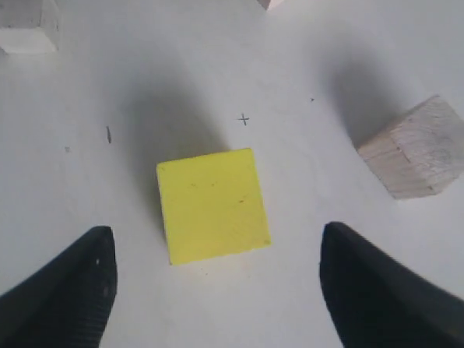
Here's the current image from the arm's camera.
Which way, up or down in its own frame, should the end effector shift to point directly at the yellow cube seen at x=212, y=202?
down

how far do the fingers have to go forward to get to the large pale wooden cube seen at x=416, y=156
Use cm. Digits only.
13.6

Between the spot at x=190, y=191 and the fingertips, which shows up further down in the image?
The fingertips.

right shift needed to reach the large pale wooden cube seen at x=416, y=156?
Yes.

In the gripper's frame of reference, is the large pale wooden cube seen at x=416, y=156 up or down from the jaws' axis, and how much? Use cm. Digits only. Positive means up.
-2.3

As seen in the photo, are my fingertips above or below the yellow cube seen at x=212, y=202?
Below.

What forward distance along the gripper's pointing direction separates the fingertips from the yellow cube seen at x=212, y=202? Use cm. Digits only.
10.1

